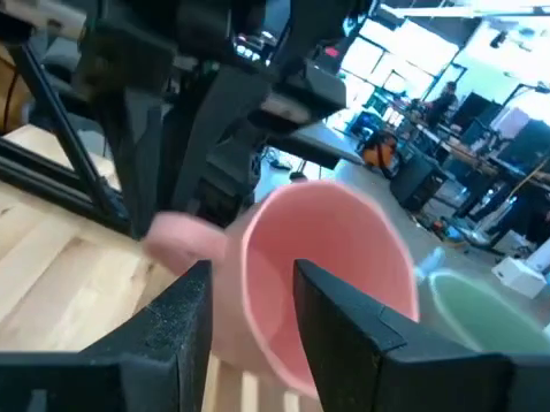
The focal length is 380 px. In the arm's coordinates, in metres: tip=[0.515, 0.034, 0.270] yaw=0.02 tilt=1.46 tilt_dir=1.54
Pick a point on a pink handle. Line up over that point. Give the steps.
Pink handle: pixel (184, 241)
Going straight down, the gripper lands: below the image
Error right in the image ≈ -0.018 m
Error up in the image ≈ 0.041 m
Image right, in the arm's axes = (cos(yaw), sin(yaw)) = (cos(0.02), sin(0.02)) = (1.000, 0.020)
Image up, in the arm's axes = (-sin(yaw), cos(yaw)) = (-0.020, 1.000)
Move = error right * image right + error up * image up = -0.018 * (1.000, 0.020) + 0.041 * (-0.020, 1.000) = (-0.019, 0.041) m
Target = tip + move = (0.515, 0.034) + (-0.019, 0.041) = (0.496, 0.075) m
Distance to move = sqrt((-0.019)^2 + 0.041^2) = 0.045 m
Lined up to begin with (within 0.02 m)? 0.045 >= 0.02, so no
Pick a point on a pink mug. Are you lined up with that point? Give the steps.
Pink mug: pixel (318, 223)
Going straight down, the gripper lands: below the image
Error right in the image ≈ 0.042 m
Error up in the image ≈ 0.071 m
Image right, in the arm's axes = (cos(yaw), sin(yaw)) = (cos(0.02), sin(0.02)) = (1.000, 0.020)
Image up, in the arm's axes = (-sin(yaw), cos(yaw)) = (-0.020, 1.000)
Move = error right * image right + error up * image up = 0.042 * (1.000, 0.020) + 0.071 * (-0.020, 1.000) = (0.041, 0.072) m
Target = tip + move = (0.515, 0.034) + (0.041, 0.072) = (0.556, 0.106) m
Distance to move = sqrt(0.041^2 + 0.072^2) = 0.083 m
Lined up (within 0.02 m)? 0.083 >= 0.02, so no
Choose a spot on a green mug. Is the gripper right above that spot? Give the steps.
Green mug: pixel (512, 328)
Going straight down, the gripper lands: below the image
Error right in the image ≈ 0.182 m
Error up in the image ≈ 0.070 m
Image right, in the arm's axes = (cos(yaw), sin(yaw)) = (cos(0.02), sin(0.02)) = (1.000, 0.020)
Image up, in the arm's axes = (-sin(yaw), cos(yaw)) = (-0.020, 1.000)
Move = error right * image right + error up * image up = 0.182 * (1.000, 0.020) + 0.070 * (-0.020, 1.000) = (0.181, 0.074) m
Target = tip + move = (0.515, 0.034) + (0.181, 0.074) = (0.696, 0.108) m
Distance to move = sqrt(0.181^2 + 0.074^2) = 0.196 m
Lined up (within 0.02 m)? 0.196 >= 0.02, so no
